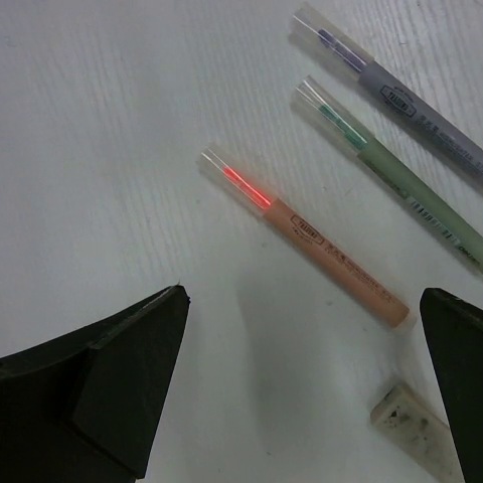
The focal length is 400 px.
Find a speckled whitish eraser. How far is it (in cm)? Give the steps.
Location: (399, 417)
Opposite edges: (408, 454), (441, 421)
Span in the image = sqrt((441 - 408)^2 + (454 - 421)^2) = 47 px
Actual span ≈ 2.0 cm
Depth = focal length * actual span / span in the image = 400 * 2.0 / 47 = 17.0 cm
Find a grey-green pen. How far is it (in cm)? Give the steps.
Location: (321, 110)
Opposite edges: (393, 189), (411, 170)
Span in the image = sqrt((411 - 393)^2 + (189 - 170)^2) = 26 px
Actual span ≈ 1.1 cm
Depth = focal length * actual span / span in the image = 400 * 1.1 / 26 = 16.9 cm
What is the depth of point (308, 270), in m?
0.18
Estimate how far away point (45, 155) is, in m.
0.19
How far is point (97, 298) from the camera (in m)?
0.19
